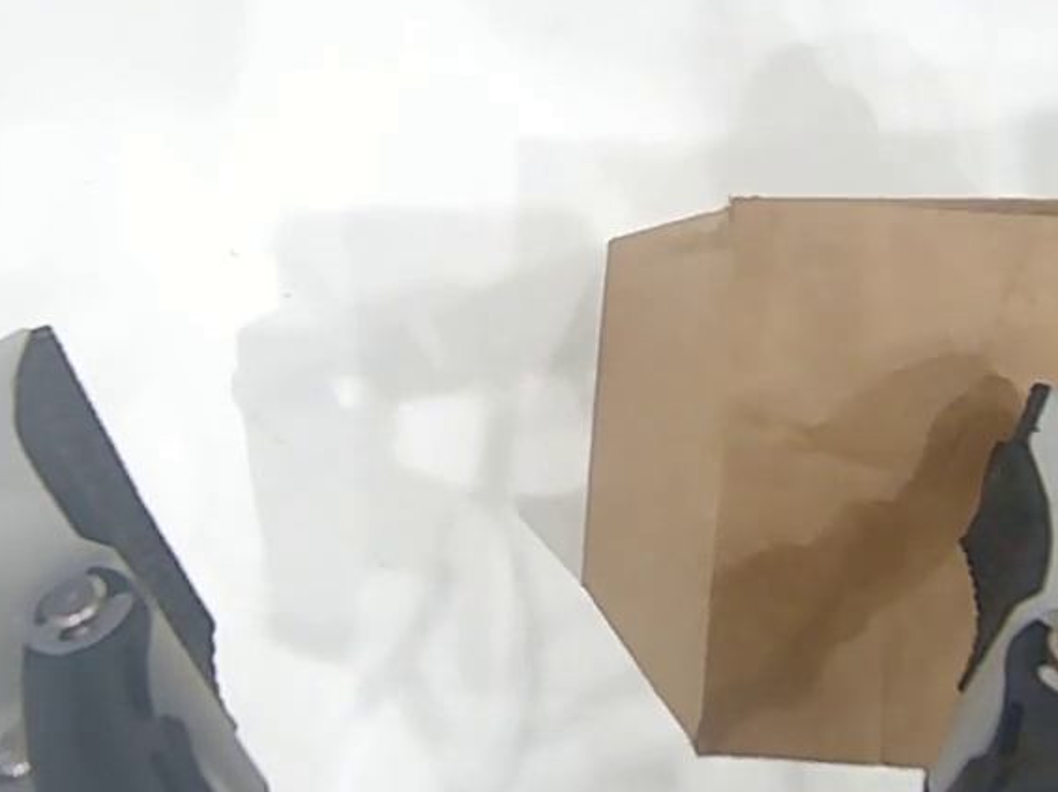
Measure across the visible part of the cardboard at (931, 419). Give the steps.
Real size ≈ 8.1 cm
Edge pixels: (908, 764), (947, 200)
Apparent size = sqrt((947 - 908)^2 + (764 - 200)^2) = 565 px
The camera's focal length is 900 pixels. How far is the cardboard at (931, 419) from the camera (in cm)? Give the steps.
Distance = focal length * real size / apparent size = 900 * 8.1 / 565 = 12.9 cm
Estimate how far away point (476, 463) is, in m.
0.198
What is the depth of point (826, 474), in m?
0.124
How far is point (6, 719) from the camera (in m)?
0.084
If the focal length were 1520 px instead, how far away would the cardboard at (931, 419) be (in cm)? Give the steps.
Distance = focal length * real size / apparent size = 1520 * 8.1 / 565 = 21.8 cm
